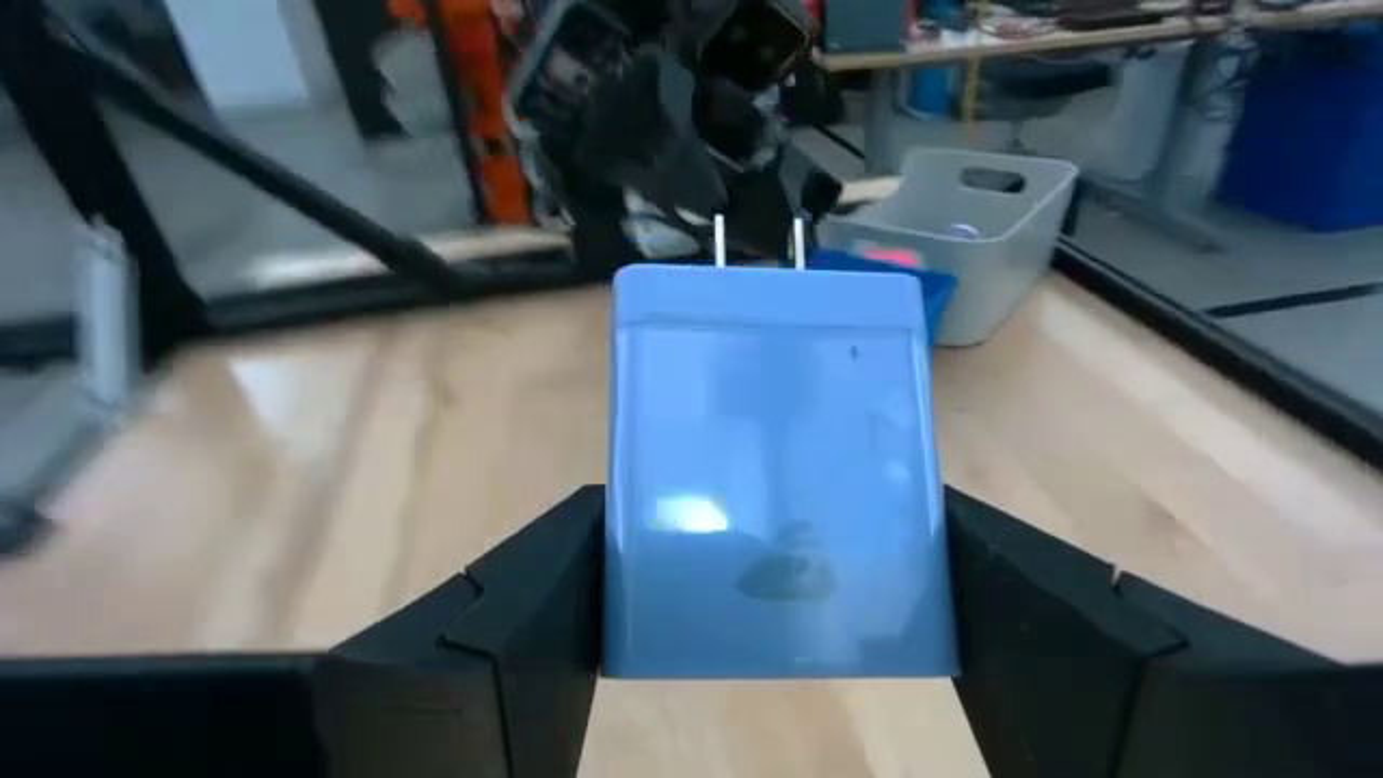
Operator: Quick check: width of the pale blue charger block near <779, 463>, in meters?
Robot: around 0.042 m
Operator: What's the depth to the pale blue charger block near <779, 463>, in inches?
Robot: around 3.5 in
